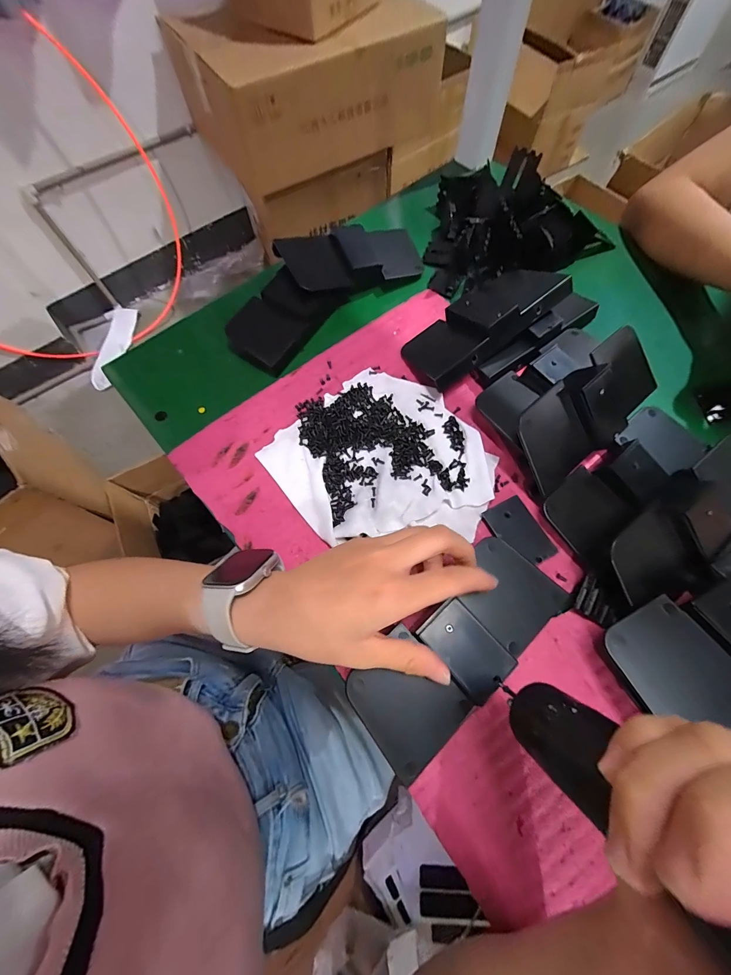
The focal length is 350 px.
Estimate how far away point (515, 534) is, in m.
0.28
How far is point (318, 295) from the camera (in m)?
0.37
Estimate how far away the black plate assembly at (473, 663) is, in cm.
24.4
